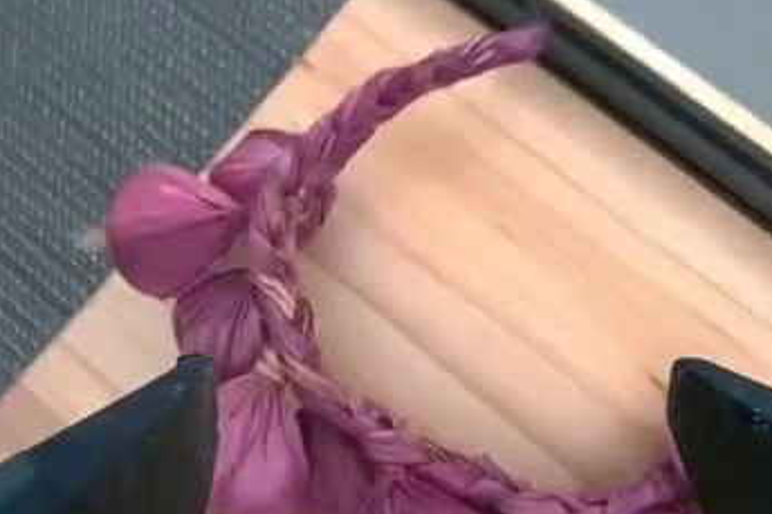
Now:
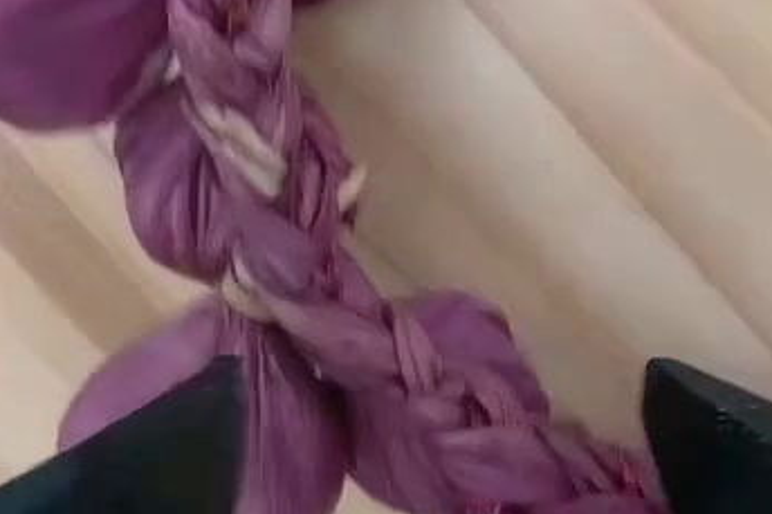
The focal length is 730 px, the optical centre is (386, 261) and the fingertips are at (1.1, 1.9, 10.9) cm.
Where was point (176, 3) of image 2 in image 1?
[252, 229]
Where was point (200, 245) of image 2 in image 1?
[231, 359]
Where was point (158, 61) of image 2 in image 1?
[216, 265]
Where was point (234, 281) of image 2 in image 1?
[264, 362]
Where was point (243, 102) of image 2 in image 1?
[281, 275]
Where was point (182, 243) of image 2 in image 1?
[222, 356]
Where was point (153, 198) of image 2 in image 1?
[210, 328]
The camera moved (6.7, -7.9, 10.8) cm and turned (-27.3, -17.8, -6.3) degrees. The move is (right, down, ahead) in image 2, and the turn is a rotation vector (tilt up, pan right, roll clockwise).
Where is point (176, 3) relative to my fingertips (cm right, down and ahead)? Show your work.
Match in image 1: (252, 229)
Lens distortion: small
Without the rotation = (252, 229) rotated by (27.3, 17.8, 6.3) degrees = (509, -162)
Shift in x = 509 - 176 = 333 px
Pixels from centre = 509 - 386 = 123 px
Depth = (focal length * move right - pixels from centre * move ahead) / shift = (730 * 6.7 - 123 * 10.8) / 333 = (4891 - 1328.4) / 333 = 3562.6 / 333 = 10.7 cm
Right of the camera = (x - centre x) * depth / focal length = (176 - 386) * 10.7 / 730 = -3.1 cm
Down from the camera = (y - centre y) * depth / focal length = (3 - 261) * 10.7 / 730 = -3.8 cm
From the fingertips = (right, down, depth) - fingertips = (-3.1, -3.8, 10.7) - (1.1, 1.9, 10.9) = (-4.2, -5.7, -0.2) cm
Is that point where the fingertips would close? no
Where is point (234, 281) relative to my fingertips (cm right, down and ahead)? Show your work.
Match in image 1: (264, 362)
Lens distortion: small
Without the rotation = (264, 362) rotated by (27.3, 17.8, 6.3) degrees = (506, 0)
Shift in y = 0 - 281 = -281 px
Pixels from centre = 0 - 261 = -261 px
Depth = (focal length * move down - pixels from centre * move ahead) / shift = (730 * (-7.9) - (-261) * 10.8) / (-281) = (-5767 - (-2818.8)) / (-281) = -2948.2 / (-281) = 10.5 cm
Right of the camera = (x - centre x) * depth / focal length = (234 - 386) * 10.5 / 730 = -2.2 cm
Down from the camera = (y - centre y) * depth / focal length = (281 - 261) * 10.5 / 730 = 0.3 cm
From the fingertips = (right, down, depth) - fingertips = (-2.2, 0.3, 10.5) - (1.1, 1.9, 10.9) = (-3.3, -1.6, -0.4) cm
Is that point where the fingertips would close? maybe
